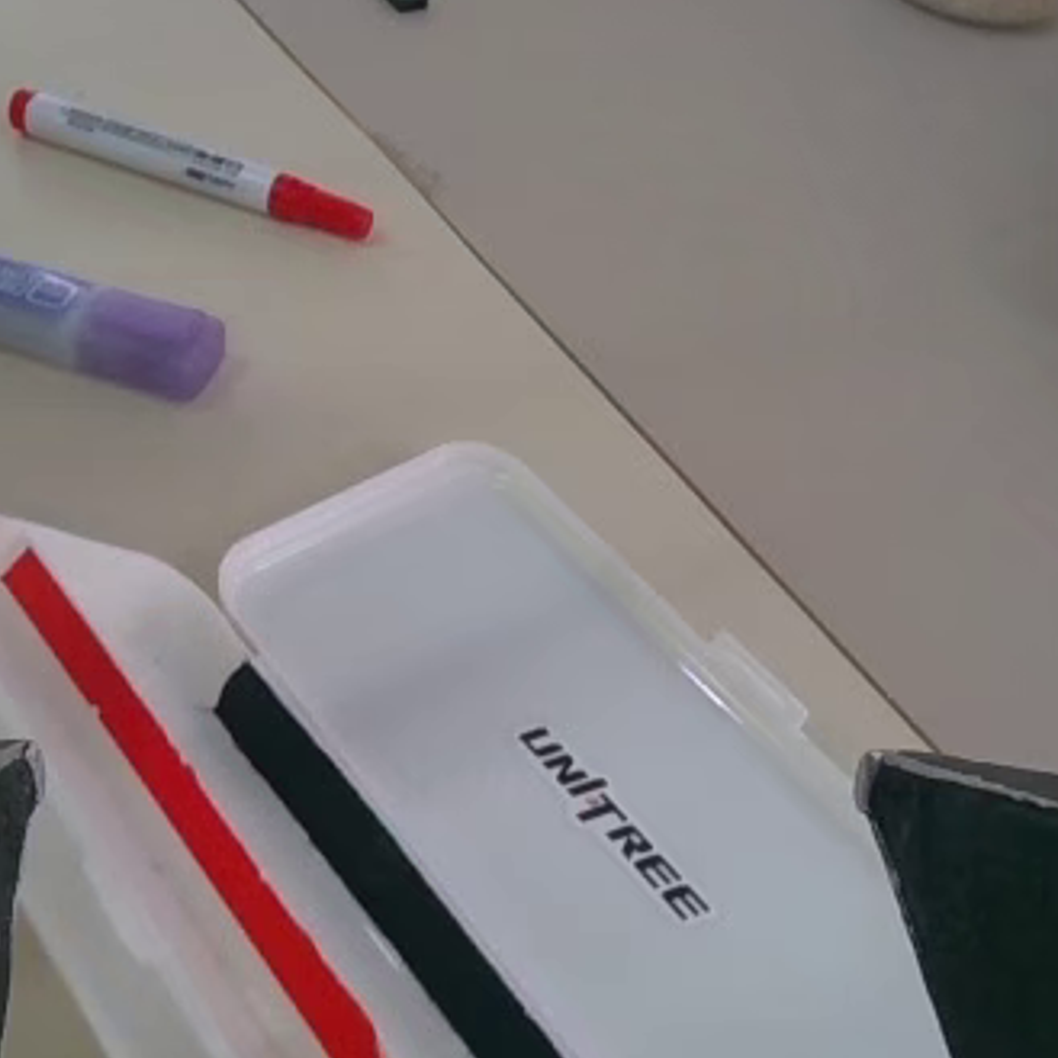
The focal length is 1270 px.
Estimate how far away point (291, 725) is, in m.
0.264
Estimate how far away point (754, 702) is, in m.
0.287
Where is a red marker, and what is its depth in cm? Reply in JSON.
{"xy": [188, 159], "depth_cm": 39.4}
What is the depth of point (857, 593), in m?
0.314
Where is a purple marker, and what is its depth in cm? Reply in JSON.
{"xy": [36, 303], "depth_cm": 33.5}
